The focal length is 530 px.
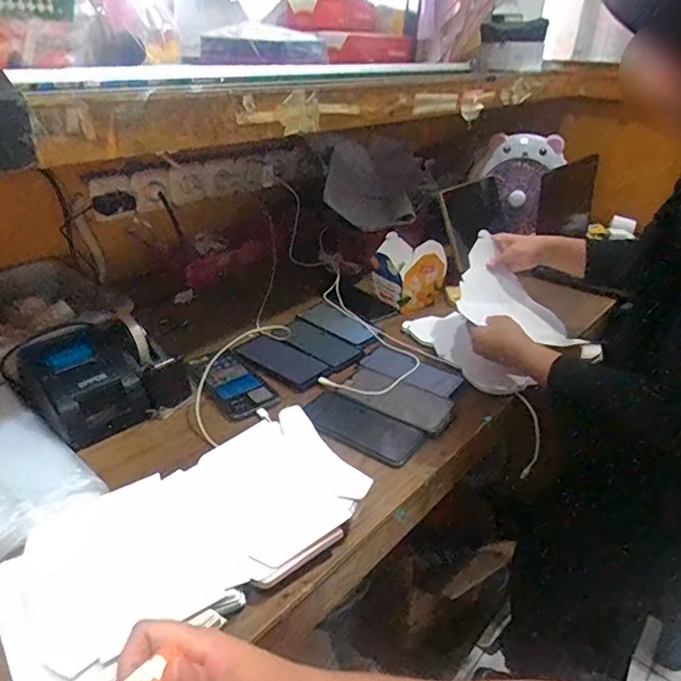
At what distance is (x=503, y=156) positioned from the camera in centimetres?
125.1

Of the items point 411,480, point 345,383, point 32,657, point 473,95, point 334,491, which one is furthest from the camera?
point 473,95

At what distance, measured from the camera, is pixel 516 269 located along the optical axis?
2.962 ft

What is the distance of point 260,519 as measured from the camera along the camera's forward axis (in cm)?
53.9

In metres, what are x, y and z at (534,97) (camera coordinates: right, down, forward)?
(0.442, -0.555, 1.208)

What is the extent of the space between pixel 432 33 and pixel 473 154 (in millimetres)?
279

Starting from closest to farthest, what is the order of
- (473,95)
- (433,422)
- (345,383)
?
(433,422), (345,383), (473,95)

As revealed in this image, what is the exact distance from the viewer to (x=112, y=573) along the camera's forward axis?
0.479 meters

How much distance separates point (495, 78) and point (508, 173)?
20.6 centimetres

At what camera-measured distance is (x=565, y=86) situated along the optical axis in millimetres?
1087

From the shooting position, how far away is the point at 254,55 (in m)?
0.827

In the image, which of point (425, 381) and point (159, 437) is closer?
point (159, 437)

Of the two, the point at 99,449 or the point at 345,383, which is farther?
the point at 345,383

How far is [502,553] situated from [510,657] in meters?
0.332

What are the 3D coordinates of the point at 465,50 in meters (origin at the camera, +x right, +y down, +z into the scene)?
(0.284, -0.658, 1.203)

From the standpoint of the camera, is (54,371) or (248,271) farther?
(248,271)

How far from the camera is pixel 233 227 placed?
2.807ft

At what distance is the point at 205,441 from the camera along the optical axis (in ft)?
2.209

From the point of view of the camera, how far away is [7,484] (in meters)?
0.561

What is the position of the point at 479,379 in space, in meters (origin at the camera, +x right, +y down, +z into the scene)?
(0.205, 0.058, 0.780)

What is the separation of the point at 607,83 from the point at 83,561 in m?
1.090

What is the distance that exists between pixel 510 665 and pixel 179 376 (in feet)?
3.135

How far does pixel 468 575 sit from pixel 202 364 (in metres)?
0.644
